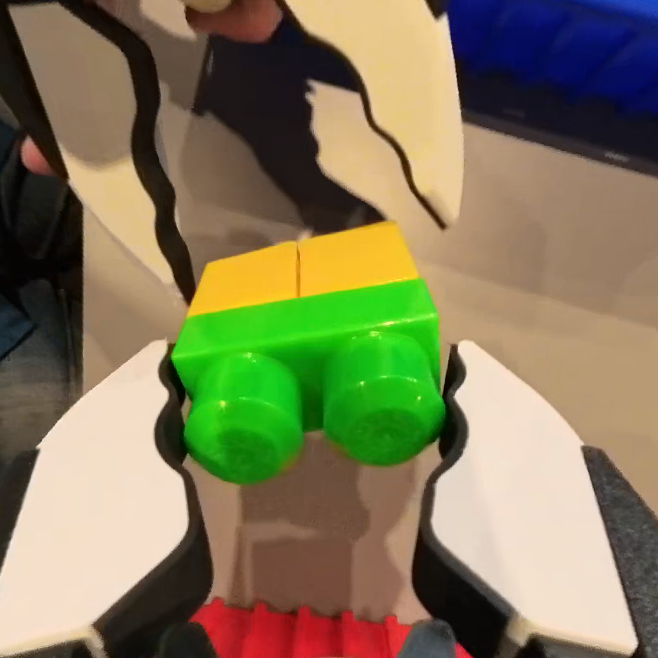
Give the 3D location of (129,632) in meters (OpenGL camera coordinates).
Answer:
(-0.027, -0.042, -0.061)

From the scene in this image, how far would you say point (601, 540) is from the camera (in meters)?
0.07

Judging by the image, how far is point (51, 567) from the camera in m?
0.06

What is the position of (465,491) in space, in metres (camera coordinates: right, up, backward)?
(0.023, -0.028, -0.078)

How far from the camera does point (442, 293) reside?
320 millimetres

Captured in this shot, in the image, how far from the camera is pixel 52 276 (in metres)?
0.59

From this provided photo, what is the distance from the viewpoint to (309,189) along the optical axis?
319 millimetres

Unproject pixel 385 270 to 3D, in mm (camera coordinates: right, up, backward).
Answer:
(16, 15, -131)

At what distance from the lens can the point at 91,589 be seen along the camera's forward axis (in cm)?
6.1

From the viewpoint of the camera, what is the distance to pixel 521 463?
0.273 feet

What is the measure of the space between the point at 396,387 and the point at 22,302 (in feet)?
1.82

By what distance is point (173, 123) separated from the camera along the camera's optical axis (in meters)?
0.32

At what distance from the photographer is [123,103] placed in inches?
5.20
